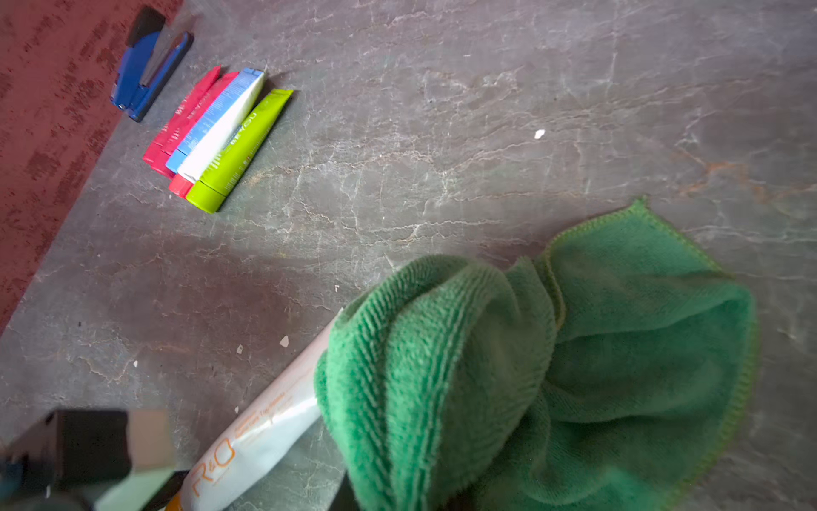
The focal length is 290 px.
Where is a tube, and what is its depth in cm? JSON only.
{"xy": [261, 434], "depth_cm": 19.2}
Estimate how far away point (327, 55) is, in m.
0.324
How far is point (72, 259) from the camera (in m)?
0.416
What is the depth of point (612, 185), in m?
0.175
